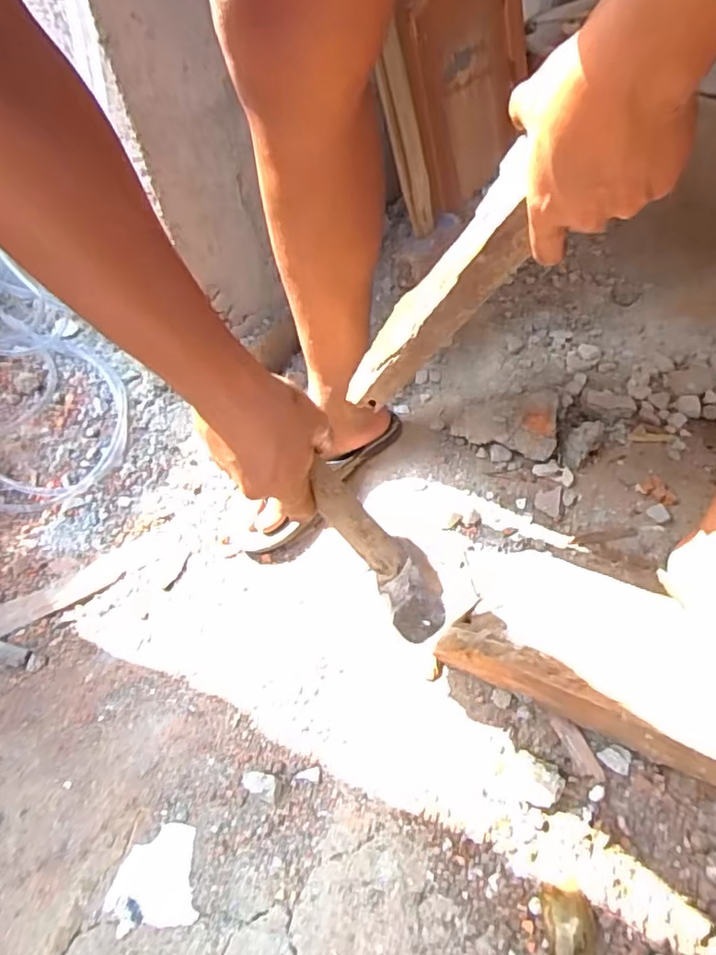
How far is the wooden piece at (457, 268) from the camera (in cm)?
49.9
